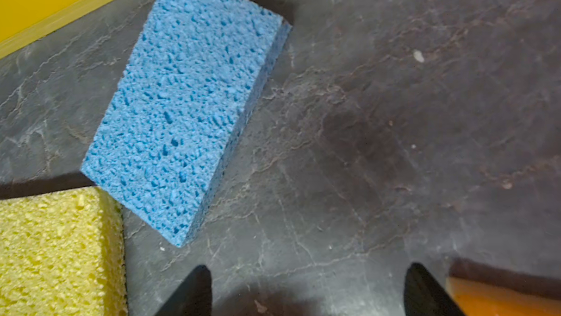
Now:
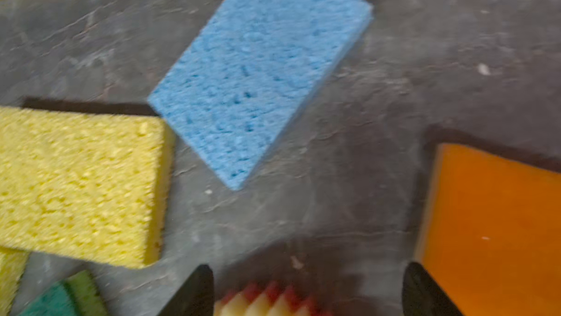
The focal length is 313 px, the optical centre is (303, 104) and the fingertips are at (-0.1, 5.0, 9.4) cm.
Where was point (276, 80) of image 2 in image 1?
[200, 121]
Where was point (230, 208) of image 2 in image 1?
[185, 262]
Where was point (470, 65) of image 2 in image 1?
[403, 55]
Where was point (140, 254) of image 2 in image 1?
out of view
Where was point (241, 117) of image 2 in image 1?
[172, 169]
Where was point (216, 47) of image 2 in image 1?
[135, 98]
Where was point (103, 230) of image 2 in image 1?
[63, 312]
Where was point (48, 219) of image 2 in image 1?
[12, 311]
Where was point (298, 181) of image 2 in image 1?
[247, 220]
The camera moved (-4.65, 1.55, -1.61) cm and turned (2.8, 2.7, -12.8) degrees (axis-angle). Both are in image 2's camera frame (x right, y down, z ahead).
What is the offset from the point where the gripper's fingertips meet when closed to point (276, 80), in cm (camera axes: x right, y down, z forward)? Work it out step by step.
Same point in image 1: (200, 121)
Lens distortion: small
With the camera's turn undone = (200, 121) rotated by (-2.8, -2.7, 12.8) degrees = (180, 111)
Parallax in x = 180 - 276 = -96 px
Pixels from centre = 180 - 303 = -123 px
Depth = (focal length · move right - pixels from centre · move ahead) / parallax = (313 · (-4.65) - (-123) · (-1.61)) / (-96) = (-1455.45 - 198.03) / (-96) = -1653.48 / (-96) = 17.2 cm
Right of the camera ≈ -1.4 cm
Down from the camera ≈ -1.2 cm
From the fingertips = (right, down, depth) - fingertips = (-1.4, -1.2, 17.2) - (-0.1, 5.0, 9.4) = (-1.3, -6.2, 7.8) cm
Is that point where the fingertips would close? no
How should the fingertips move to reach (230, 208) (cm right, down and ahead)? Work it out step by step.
Same point in image 1: (185, 262)
Lens distortion: small
With the camera's turn undone = (185, 262) rotated by (-2.8, -2.7, 12.8) degrees = (129, 252)
Parallax in x = 129 - 230 = -101 px
Pixels from centre = 129 - 303 = -174 px
Depth = (focal length · move right - pixels from centre · move ahead) / parallax = (313 · (-4.65) - (-174) · (-1.61)) / (-101) = (-1455.45 - 280.14) / (-101) = -1735.59 / (-101) = 17.2 cm
Right of the camera ≈ -4.0 cm
Down from the camera ≈ 5.4 cm
From the fingertips = (right, down, depth) - fingertips = (-4.0, 5.4, 17.2) - (-0.1, 5.0, 9.4) = (-3.9, 0.4, 7.8) cm
Is that point where the fingertips would close? no
